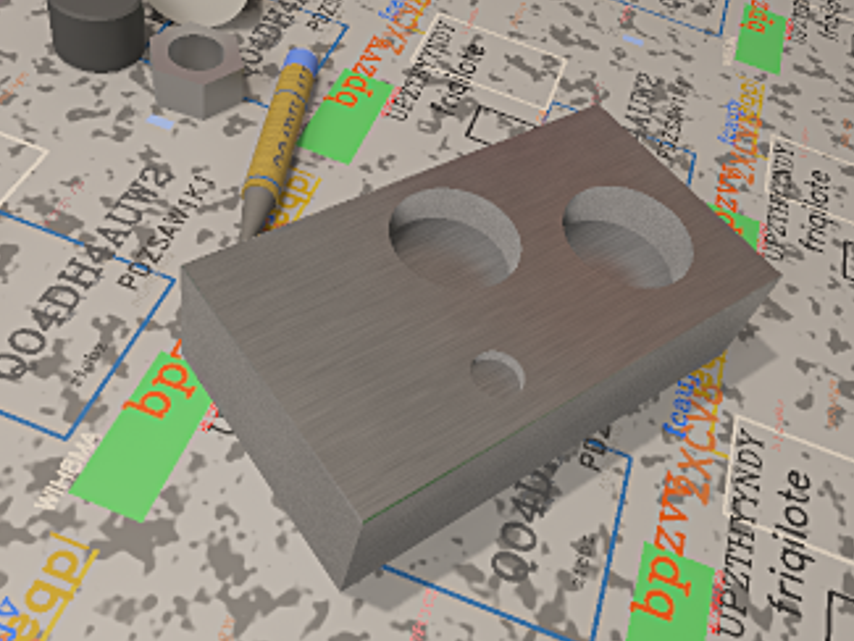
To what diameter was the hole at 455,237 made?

4.0 cm.

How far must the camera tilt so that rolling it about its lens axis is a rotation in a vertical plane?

51°.

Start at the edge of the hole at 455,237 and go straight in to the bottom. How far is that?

1.3 cm.

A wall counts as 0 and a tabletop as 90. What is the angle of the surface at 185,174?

90°.

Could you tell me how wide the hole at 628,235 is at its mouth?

4.2 cm.

